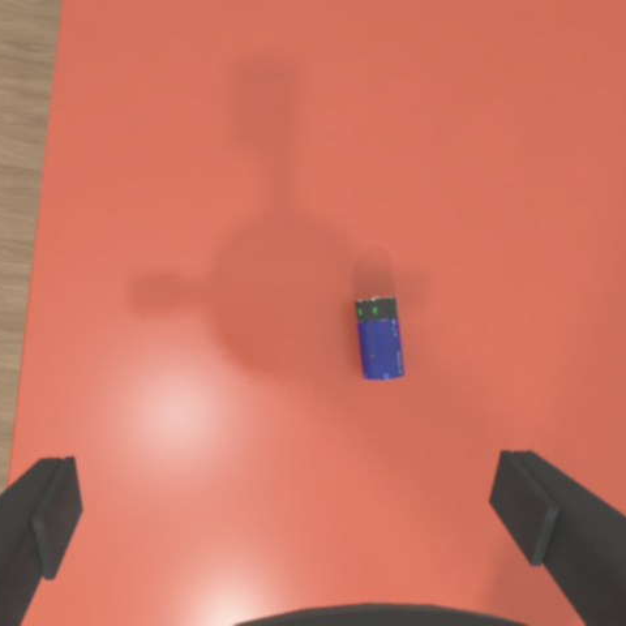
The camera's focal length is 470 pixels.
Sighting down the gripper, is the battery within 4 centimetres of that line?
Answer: No
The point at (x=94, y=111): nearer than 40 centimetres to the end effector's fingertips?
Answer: Yes
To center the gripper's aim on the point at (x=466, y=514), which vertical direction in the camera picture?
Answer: Down
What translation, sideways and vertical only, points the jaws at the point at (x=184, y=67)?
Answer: Left: 4.5 centimetres, then up: 11.6 centimetres
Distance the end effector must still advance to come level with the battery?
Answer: 16.5 centimetres
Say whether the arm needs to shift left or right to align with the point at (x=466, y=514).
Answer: Right
